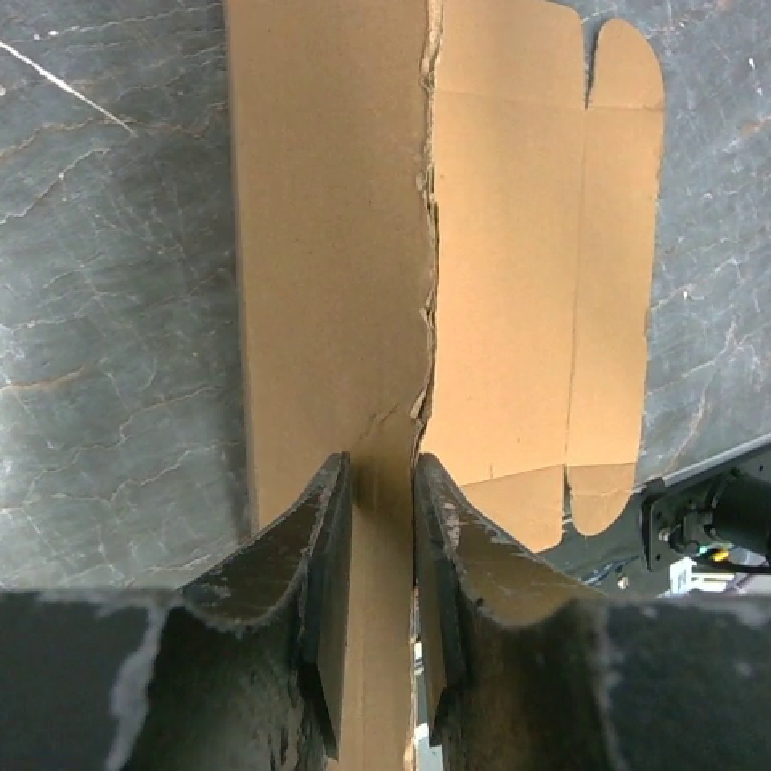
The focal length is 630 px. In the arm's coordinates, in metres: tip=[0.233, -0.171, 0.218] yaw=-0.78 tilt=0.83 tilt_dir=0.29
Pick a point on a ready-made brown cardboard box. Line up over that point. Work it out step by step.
Ready-made brown cardboard box: at (542, 201)
Going straight down, the gripper lands at: (375, 465)
Gap right in the image ≈ 0.227 m
Gap up in the image ≈ 0.091 m
Image right, in the arm's axes = (cos(yaw), sin(yaw)) = (cos(-0.78), sin(-0.78)) = (0.711, -0.703)
Image up, in the arm's axes = (-sin(yaw), cos(yaw)) = (0.703, 0.711)
Move = gap right × image right + gap up × image up = 0.227 × (0.711, -0.703) + 0.091 × (0.703, 0.711) = (0.225, -0.095) m
Target = tip + move = (0.233, -0.171) + (0.225, -0.095) = (0.458, -0.266) m
Length of the move = √(0.225² + (-0.095)²) = 0.244 m
Lined up to begin with (within 0.02 m)? 0.244 ≥ 0.02, so no
